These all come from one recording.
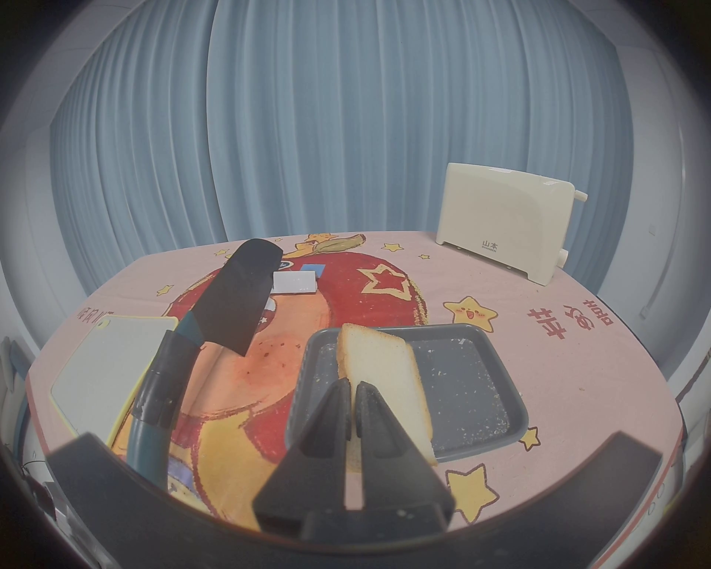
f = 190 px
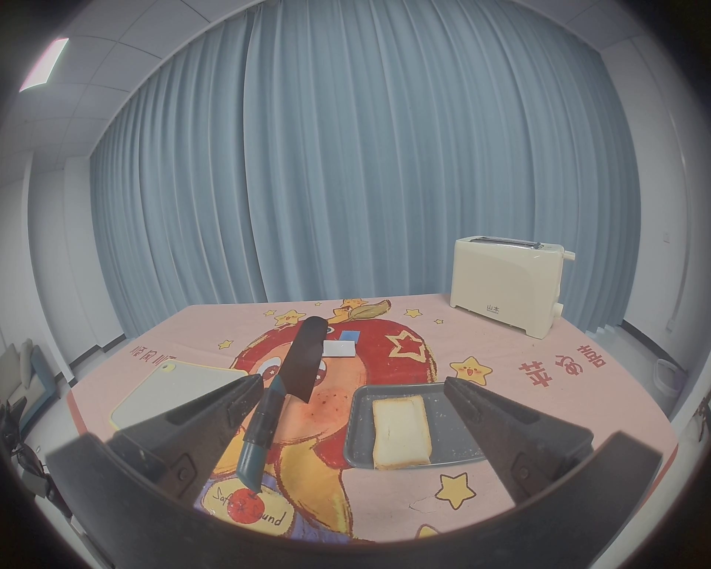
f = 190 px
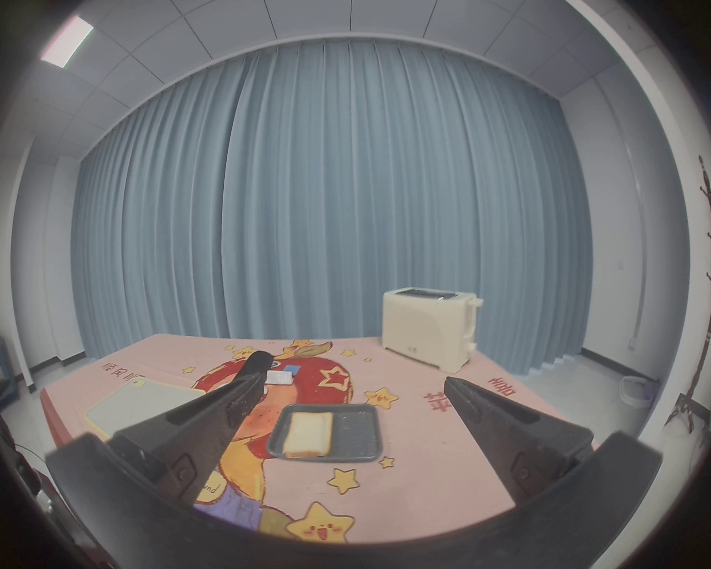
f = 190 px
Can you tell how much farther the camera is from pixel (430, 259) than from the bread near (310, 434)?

About 856 millimeters.

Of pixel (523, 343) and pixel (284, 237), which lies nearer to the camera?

Pixel (284, 237).

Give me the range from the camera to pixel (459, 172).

About 1011 millimeters.

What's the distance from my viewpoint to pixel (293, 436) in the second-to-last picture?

About 184 millimeters.

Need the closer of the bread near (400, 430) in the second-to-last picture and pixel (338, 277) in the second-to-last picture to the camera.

The bread near (400, 430) in the second-to-last picture.

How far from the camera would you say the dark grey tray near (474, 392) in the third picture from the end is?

About 116 millimeters.

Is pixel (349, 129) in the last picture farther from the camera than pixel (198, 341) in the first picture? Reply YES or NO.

YES.

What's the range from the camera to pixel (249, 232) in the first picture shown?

About 928 millimeters.

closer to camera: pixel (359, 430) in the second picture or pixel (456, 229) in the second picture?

Pixel (359, 430) in the second picture.

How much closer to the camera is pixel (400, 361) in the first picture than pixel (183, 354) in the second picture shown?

227 millimeters.

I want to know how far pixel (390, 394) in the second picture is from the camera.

About 226 millimeters.

